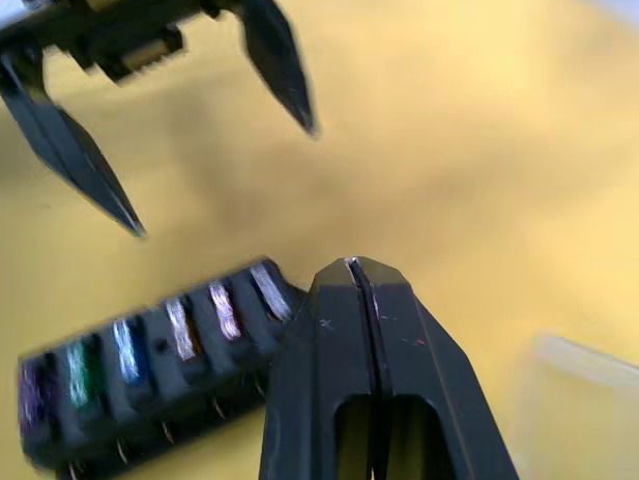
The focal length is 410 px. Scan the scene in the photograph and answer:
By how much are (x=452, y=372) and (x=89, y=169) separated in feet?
0.442

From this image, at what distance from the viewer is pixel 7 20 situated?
0.133 m

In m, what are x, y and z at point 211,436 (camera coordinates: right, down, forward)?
(-0.041, 0.076, 0.155)

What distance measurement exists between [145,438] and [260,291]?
64mm

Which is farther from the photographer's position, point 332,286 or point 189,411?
point 189,411

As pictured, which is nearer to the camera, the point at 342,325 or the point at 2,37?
the point at 342,325

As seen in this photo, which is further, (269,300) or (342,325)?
(269,300)

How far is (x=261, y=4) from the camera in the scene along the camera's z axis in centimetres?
15.8

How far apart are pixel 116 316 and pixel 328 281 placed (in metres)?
0.138

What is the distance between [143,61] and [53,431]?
5.89 inches

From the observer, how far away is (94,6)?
0.144m

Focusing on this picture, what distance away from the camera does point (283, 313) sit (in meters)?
0.144

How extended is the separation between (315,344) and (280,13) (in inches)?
5.79

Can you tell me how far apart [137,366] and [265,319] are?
1.78 inches

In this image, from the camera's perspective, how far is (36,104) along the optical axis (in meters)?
0.138

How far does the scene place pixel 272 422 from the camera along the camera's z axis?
0.055 metres

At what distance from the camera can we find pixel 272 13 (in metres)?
0.160

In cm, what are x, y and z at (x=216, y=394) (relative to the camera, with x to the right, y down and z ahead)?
(-3.6, 5.3, 14.0)

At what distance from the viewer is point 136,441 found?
14.0cm

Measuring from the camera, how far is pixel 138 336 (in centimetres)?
14.3

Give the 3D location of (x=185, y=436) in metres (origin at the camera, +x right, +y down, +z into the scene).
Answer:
(-0.049, 0.072, 0.147)
